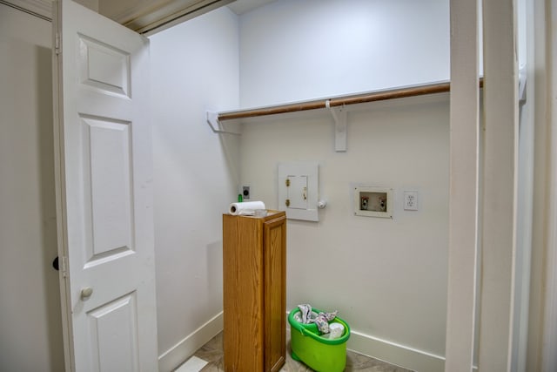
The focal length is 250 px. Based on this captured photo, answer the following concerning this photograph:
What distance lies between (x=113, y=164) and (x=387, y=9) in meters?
1.98

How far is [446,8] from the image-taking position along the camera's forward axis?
1548 mm

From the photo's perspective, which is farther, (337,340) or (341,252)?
(341,252)

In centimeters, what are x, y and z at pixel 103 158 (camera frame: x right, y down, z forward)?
(-76, -12, 106)

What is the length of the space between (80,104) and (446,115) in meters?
1.95

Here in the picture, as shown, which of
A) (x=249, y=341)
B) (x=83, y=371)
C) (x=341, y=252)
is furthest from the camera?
(x=341, y=252)

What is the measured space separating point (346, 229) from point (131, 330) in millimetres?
1470

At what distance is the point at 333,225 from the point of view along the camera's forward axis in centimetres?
194

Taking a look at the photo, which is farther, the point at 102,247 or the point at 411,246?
the point at 411,246

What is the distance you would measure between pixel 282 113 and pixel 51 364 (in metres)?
1.90

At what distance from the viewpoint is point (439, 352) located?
163cm

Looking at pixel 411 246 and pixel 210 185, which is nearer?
pixel 411 246

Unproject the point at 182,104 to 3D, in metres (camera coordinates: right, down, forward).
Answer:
(-0.70, -0.59, 1.78)

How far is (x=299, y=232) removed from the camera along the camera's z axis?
209 centimetres

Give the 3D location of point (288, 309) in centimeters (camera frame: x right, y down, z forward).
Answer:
(9, 110, 217)

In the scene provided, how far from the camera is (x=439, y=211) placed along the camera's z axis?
5.27ft

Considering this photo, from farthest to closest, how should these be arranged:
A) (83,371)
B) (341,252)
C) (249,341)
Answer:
(341,252) → (249,341) → (83,371)

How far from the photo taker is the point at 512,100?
0.45m

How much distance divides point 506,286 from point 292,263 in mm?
1768

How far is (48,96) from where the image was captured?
3.68ft

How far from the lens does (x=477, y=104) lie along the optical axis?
467 millimetres

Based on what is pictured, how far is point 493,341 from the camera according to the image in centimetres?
47

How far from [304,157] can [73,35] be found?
1531 mm
